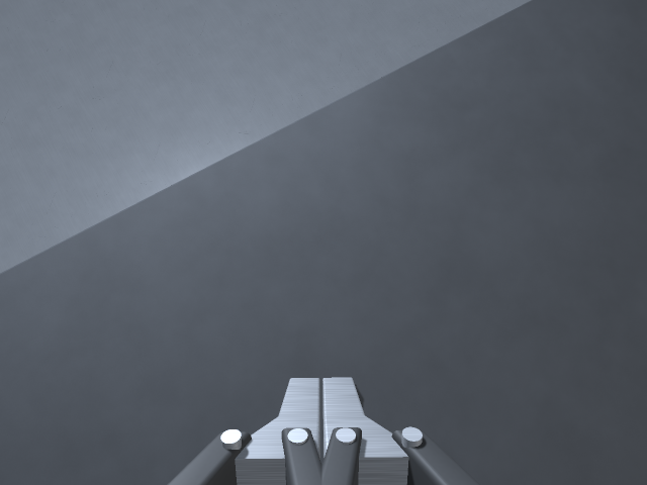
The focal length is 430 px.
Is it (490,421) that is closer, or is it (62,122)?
(490,421)

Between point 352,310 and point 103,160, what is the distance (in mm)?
1092

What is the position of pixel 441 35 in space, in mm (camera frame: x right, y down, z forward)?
(380, -668, 1397)

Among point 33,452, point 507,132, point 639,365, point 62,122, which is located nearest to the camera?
point 33,452

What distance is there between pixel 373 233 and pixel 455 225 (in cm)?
7.4

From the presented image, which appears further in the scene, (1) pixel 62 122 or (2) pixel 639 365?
(1) pixel 62 122

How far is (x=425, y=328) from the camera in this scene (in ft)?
1.166

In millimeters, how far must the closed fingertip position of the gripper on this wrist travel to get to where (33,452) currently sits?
296

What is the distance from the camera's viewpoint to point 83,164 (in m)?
1.191

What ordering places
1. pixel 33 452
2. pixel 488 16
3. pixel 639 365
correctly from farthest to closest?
1. pixel 488 16
2. pixel 639 365
3. pixel 33 452

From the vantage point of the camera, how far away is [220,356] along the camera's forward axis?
13.31 inches

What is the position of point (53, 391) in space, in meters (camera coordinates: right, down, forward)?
(-0.202, 0.111, 0.323)

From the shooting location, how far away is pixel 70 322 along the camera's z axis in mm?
337

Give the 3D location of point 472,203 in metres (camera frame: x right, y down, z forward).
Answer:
(0.134, -0.035, 0.389)

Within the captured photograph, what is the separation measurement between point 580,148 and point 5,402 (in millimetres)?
532

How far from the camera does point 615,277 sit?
1.246 ft

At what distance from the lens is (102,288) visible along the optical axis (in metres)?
0.346

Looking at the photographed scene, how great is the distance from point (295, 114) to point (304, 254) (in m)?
0.996

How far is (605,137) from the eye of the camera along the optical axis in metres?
0.418

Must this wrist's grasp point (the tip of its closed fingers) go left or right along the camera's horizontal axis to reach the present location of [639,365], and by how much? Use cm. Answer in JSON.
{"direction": "right", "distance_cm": 26.3}

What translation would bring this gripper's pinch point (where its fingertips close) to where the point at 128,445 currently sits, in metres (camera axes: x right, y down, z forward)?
(-0.142, 0.101, 0.190)

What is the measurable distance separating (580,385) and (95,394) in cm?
38.1

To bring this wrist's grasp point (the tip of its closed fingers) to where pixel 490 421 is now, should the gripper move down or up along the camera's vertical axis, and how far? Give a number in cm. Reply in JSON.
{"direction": "down", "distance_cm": 9.4}

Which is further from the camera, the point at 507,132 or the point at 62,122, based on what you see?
the point at 62,122

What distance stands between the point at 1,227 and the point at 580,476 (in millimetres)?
1324

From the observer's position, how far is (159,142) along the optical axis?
1.224 metres

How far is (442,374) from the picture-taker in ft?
1.136
